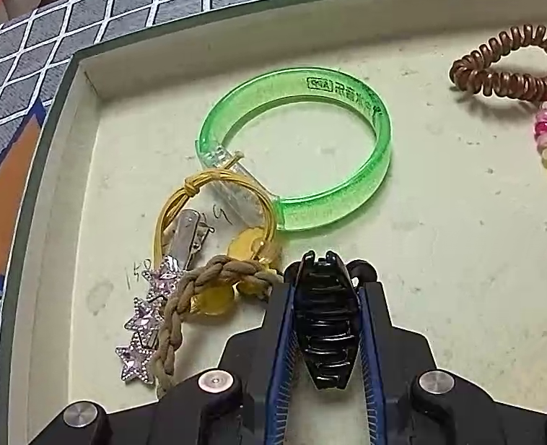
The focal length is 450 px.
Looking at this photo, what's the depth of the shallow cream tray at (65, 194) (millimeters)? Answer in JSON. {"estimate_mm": 177}
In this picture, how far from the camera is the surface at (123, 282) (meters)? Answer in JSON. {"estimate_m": 0.163}
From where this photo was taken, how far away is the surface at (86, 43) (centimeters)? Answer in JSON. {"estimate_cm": 27.1}
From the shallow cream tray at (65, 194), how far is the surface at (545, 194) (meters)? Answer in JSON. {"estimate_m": 0.195}
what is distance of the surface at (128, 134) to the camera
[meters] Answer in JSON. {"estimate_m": 0.205}
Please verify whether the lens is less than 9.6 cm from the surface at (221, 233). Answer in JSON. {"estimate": false}
